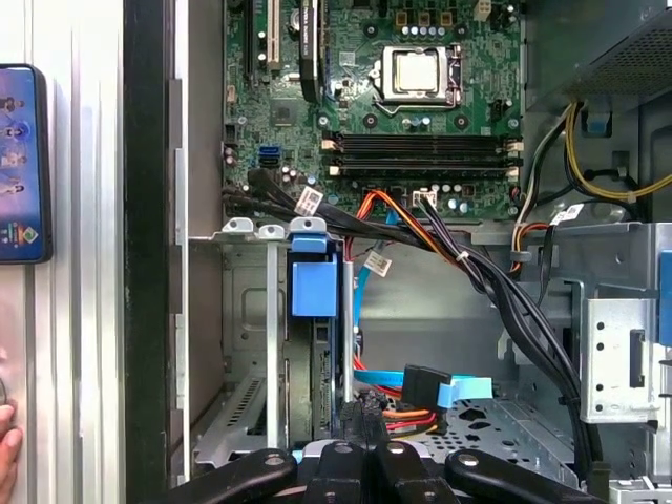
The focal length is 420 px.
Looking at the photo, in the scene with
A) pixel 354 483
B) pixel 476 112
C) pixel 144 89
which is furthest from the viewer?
pixel 476 112

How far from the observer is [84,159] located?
14.12 inches

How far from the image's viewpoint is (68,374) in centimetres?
36.3

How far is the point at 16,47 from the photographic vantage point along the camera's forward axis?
0.35m

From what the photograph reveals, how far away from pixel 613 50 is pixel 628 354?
18.0cm

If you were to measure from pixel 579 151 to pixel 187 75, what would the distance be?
1.064 feet

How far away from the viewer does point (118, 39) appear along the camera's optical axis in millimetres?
358

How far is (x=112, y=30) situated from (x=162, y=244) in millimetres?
283

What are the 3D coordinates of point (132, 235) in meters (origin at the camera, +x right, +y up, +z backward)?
(-0.090, 0.009, -0.184)

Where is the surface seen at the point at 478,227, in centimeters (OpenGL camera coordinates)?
(12.2, 2.5, -35.6)

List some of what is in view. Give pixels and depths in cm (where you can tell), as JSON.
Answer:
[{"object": "flat blue cable", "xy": [462, 390]}, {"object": "phone", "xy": [22, 162], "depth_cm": 34.5}]

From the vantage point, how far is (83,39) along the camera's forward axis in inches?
14.02

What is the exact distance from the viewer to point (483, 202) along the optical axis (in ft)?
1.13

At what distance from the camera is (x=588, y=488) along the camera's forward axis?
0.20m

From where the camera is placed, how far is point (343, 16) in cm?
34.2

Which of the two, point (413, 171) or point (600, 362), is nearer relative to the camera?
point (600, 362)

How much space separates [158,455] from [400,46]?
0.33 m

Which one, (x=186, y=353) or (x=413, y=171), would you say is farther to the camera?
(x=413, y=171)
